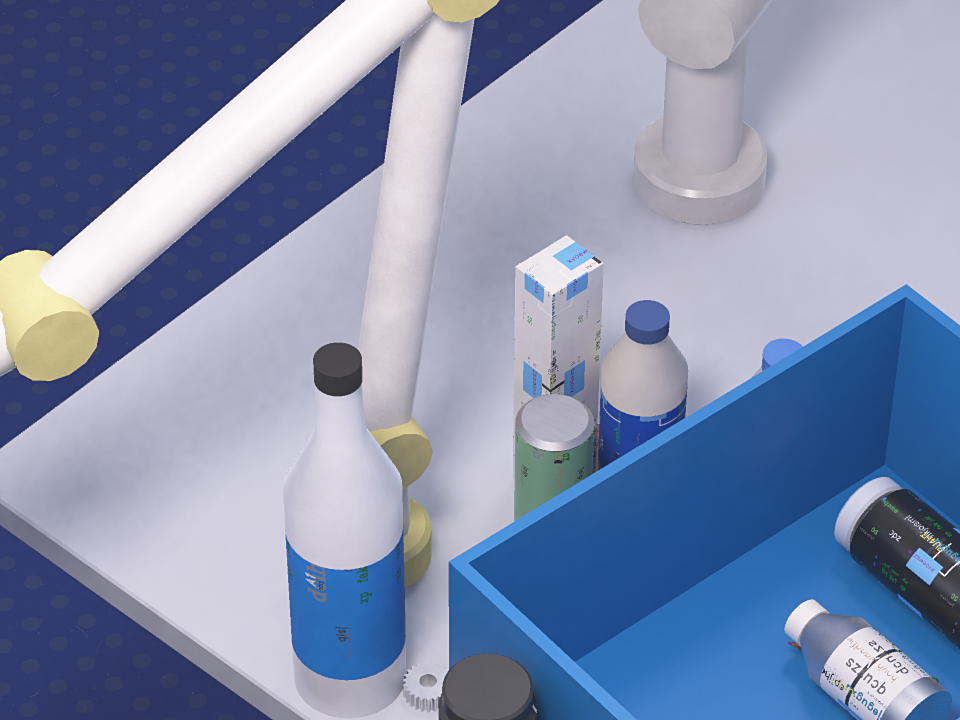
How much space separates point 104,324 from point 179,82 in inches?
16.19

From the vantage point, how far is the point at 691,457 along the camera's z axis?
221.4 cm

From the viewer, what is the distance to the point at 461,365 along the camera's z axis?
247.2 cm

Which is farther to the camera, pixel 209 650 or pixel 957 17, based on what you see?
pixel 957 17

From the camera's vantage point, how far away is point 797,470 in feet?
7.606

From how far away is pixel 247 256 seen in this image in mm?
3752

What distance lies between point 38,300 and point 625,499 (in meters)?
0.432

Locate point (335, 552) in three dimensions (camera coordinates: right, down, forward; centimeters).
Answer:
(-9.1, 12.2, 212.0)

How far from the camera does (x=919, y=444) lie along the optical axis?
2.349 meters

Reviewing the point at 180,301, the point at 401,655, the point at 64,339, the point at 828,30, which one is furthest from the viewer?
the point at 180,301

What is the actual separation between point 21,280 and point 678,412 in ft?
1.719

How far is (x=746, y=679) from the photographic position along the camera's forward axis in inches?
88.88

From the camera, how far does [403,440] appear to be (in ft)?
7.283

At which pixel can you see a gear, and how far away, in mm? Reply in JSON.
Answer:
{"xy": [419, 682], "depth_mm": 2243}

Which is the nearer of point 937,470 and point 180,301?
point 937,470

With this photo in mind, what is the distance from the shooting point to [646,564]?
2.256 metres

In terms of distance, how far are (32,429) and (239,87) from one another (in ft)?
5.171

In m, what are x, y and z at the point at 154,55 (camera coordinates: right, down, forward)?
(-0.388, -0.363, 3.997)
